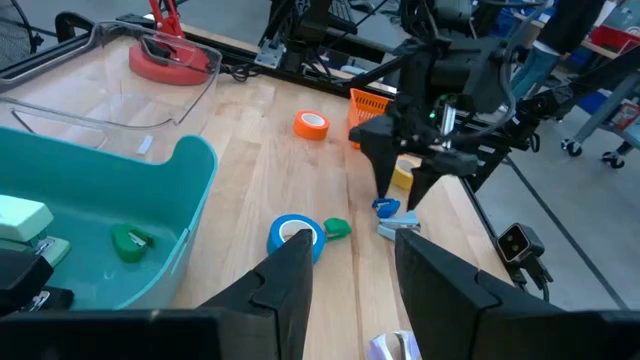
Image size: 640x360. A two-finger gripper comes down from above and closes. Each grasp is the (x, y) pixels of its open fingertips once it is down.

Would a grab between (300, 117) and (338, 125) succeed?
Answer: No

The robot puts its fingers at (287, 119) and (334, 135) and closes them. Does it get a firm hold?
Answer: Yes

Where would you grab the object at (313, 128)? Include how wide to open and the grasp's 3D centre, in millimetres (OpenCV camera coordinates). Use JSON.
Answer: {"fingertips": [[288, 121], [331, 135]], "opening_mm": 81, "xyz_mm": [-22, -98, 581]}

